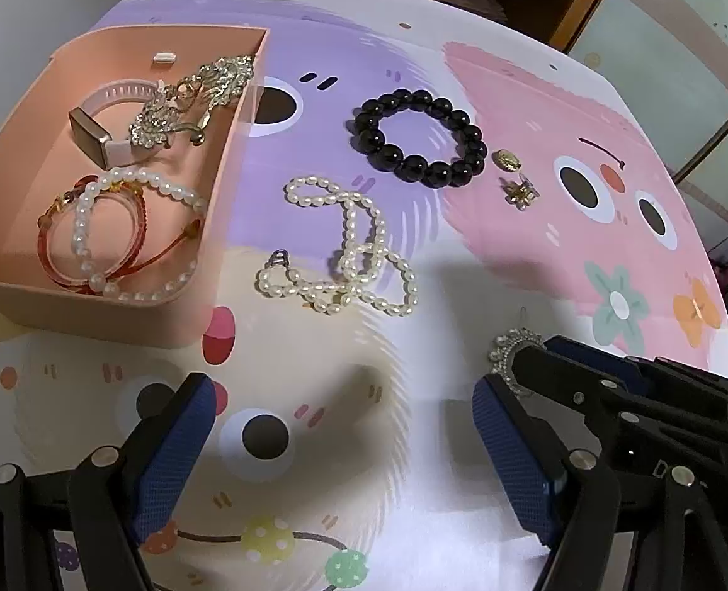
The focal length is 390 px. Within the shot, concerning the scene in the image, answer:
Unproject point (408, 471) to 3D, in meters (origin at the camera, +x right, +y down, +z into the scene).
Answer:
(0.019, 0.072, 0.148)

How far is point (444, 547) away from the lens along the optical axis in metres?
0.137

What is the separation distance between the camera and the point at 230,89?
15.0 cm

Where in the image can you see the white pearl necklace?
(349, 235)

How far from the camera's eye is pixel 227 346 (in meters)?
0.151

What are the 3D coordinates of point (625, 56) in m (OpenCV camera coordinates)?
(0.728, -0.631, 0.724)

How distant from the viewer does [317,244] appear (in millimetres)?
182

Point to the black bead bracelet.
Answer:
(417, 138)

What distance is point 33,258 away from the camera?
136 millimetres

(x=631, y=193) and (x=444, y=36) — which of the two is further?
(x=444, y=36)

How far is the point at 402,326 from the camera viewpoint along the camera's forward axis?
0.176 metres

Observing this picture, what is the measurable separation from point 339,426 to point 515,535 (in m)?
0.100

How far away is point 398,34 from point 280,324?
0.304 m

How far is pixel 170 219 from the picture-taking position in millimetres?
164

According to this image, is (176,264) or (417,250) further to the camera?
(417,250)

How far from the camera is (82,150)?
0.166 m

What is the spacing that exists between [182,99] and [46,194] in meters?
0.091

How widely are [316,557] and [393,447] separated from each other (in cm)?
5.5

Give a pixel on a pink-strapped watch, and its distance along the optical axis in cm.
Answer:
(102,134), 14.8 cm

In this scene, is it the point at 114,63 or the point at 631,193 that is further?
the point at 631,193

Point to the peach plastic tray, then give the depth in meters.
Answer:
(91, 303), 0.104 meters
